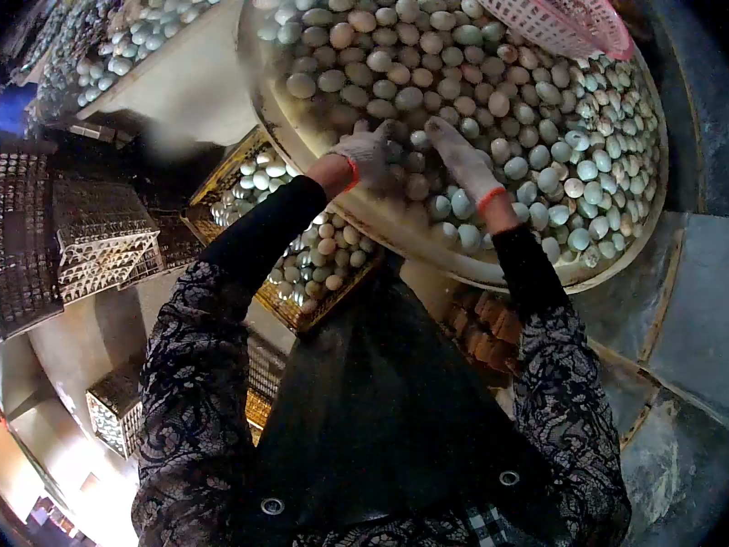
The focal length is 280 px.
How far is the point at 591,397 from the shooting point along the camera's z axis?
17.6 cm

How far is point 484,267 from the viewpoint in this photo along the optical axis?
0.384 m

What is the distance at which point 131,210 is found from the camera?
2.187ft

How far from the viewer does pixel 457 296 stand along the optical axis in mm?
1148

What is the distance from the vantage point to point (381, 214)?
1.341 ft

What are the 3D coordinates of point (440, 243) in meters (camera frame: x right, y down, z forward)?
(0.117, -0.047, 0.418)

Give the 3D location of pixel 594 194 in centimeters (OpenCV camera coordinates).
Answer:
(44.6, -15.6, 38.7)

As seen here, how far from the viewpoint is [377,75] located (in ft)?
1.275

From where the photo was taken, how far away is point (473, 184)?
1.118 ft

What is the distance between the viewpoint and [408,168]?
42.3 centimetres

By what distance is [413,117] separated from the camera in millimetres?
408

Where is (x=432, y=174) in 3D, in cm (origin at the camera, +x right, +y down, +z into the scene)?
(11.1, -16.2, 42.7)
